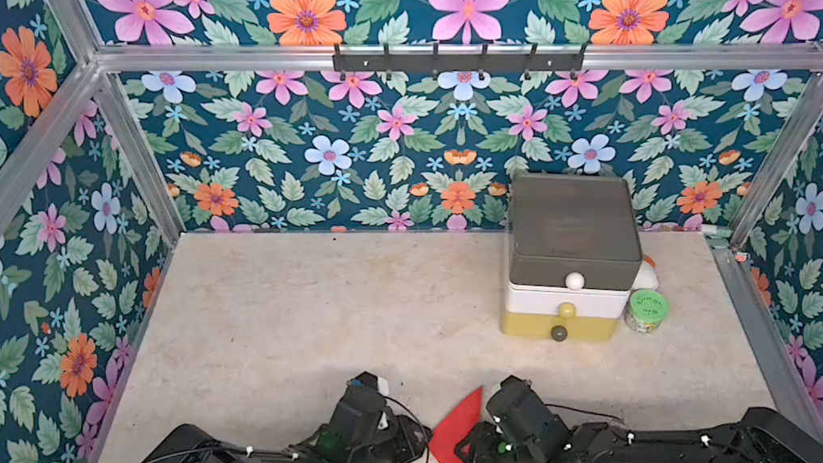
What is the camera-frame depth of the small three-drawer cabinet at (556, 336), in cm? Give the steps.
Physical size: about 20.6 cm
Opposite edges: (499, 331), (614, 342)
Size in the image = sqrt((614 - 499)^2 + (342 - 331)^2) = 116 px
Focal length: about 590 px
Depth = focal length * physical size / size in the image = 590 * 20.6 / 116 = 104.8 cm
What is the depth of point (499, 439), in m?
0.810
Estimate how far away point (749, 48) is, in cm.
95.4
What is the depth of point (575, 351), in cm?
103.8
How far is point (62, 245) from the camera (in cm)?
91.8
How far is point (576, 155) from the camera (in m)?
1.116
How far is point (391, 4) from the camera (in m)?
0.895
